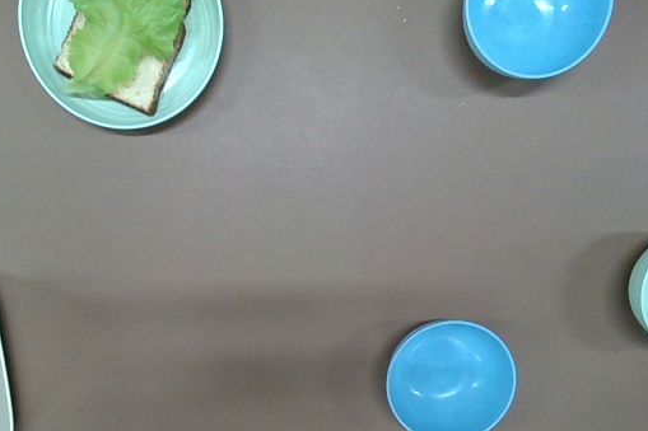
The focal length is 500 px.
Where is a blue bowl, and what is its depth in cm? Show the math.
Pixel: (453, 371)
Endpoints: (387, 382), (514, 382)
Apparent size = 514 - 387 = 127 px
Real size: about 13.2 cm
Depth = focal length * real size / apparent size = 500 * 13.2 / 127 = 52.0 cm
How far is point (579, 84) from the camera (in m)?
0.503
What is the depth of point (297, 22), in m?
0.494
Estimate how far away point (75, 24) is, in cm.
47.8
